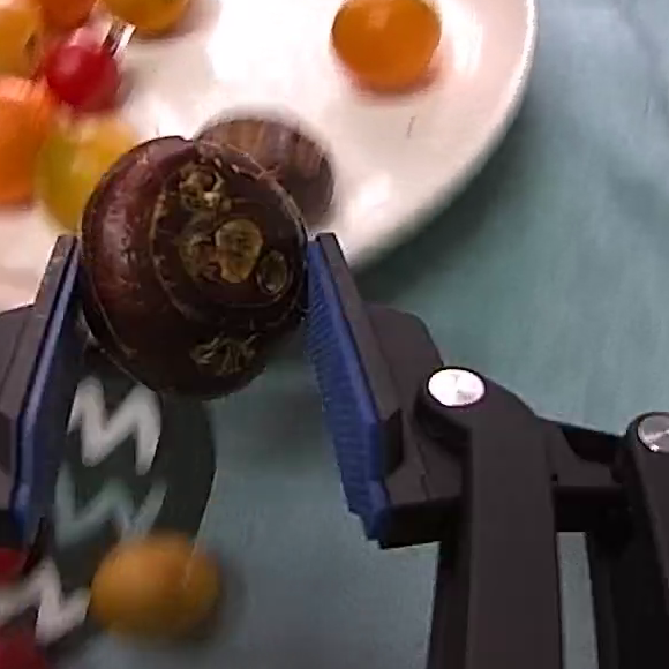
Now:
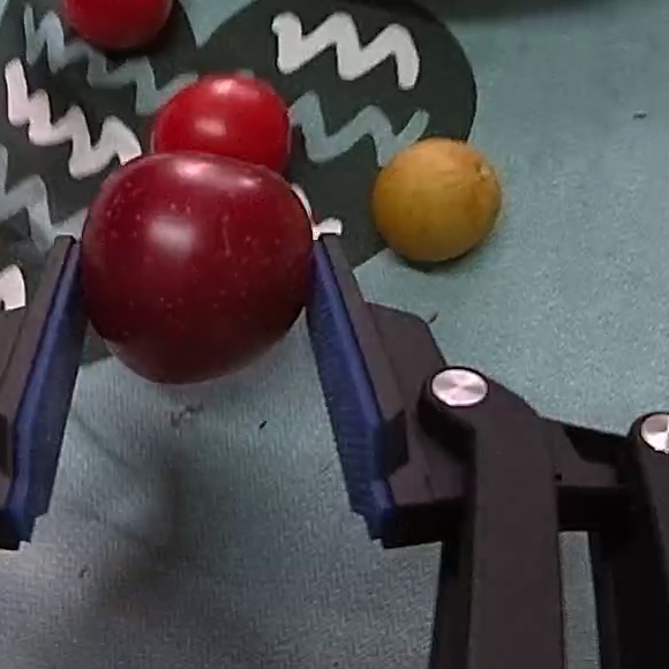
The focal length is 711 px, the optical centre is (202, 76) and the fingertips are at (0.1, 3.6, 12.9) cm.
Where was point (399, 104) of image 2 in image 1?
[141, 481]
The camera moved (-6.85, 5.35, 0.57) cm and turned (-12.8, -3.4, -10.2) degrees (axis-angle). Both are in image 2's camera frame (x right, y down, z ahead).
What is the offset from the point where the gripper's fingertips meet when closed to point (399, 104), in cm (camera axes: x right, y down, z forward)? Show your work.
Same point in image 1: (141, 481)
Lens distortion: too large to triangulate
Estimated depth: about 17.0 cm
Right of the camera = (x - centre x) * depth / focal length = (399 - 202) * 17.0 / 711 = 4.7 cm
Down from the camera = (y - centre y) * depth / focal length = (104 - 76) * 17.0 / 711 = 0.7 cm
From the fingertips = (right, down, depth) - fingertips = (4.7, 0.7, 17.0) - (0.1, 3.6, 12.9) = (4.6, -2.9, 4.1) cm
If I closed now, would that point be between the fingertips? no
